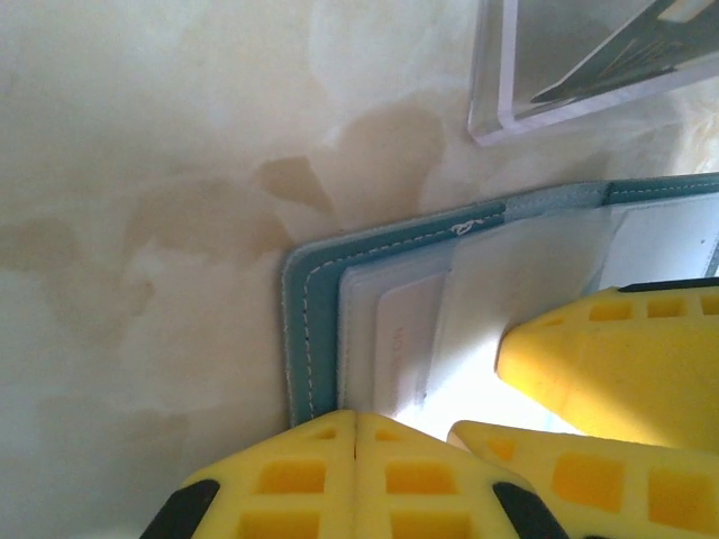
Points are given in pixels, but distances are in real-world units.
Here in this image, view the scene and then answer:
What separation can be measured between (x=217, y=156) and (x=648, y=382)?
0.350 feet

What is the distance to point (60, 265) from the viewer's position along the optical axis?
5.7 centimetres

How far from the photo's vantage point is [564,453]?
7.5 centimetres

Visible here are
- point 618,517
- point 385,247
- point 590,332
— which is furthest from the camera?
point 590,332

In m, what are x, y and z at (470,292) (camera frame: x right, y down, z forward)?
(0.028, 0.005, 0.105)

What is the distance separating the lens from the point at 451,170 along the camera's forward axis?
0.09 m

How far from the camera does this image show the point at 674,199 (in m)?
0.15

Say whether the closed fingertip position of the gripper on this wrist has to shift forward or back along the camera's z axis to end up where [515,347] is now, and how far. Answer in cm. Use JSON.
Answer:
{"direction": "forward", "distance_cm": 2.6}

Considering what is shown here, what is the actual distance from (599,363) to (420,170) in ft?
0.22

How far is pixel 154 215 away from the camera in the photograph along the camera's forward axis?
6.2 cm

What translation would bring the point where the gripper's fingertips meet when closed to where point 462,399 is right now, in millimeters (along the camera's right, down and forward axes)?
(29, 0, 26)

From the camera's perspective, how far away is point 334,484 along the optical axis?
0.06 meters

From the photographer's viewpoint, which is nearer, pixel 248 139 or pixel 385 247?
pixel 248 139

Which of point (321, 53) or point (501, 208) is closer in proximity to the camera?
point (321, 53)

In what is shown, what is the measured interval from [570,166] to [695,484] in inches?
3.22

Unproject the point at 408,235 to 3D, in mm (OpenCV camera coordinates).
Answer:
(11, -8, 89)

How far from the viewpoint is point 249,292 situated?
0.247ft

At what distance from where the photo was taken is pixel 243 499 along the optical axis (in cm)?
6.1

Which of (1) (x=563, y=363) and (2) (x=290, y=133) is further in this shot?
(1) (x=563, y=363)

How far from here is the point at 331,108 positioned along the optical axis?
7.2 centimetres

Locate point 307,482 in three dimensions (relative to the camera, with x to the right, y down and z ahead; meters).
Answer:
(-0.008, 0.035, 0.074)

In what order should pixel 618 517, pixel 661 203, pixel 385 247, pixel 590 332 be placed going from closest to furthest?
1. pixel 618 517
2. pixel 385 247
3. pixel 590 332
4. pixel 661 203

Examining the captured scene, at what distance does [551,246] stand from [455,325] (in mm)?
37

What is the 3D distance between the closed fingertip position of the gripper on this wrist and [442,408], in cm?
3.1

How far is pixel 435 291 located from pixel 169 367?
0.06 metres

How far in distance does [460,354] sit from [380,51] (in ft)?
0.24

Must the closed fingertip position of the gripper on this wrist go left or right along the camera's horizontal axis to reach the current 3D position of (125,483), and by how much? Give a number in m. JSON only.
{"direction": "left", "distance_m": 0.039}
